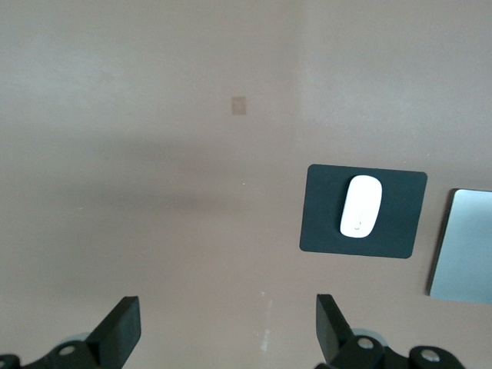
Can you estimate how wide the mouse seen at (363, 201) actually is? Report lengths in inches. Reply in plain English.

A gripper closing on the mouse seen at (363, 201) needs an opening of about 2.4 in.

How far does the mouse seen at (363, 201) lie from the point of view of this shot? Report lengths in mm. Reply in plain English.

The distance between the lens and the mouse seen at (363, 201) is 511 mm.

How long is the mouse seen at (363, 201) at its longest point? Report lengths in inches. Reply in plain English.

At full length, the mouse seen at (363, 201) measures close to 4.4 in.

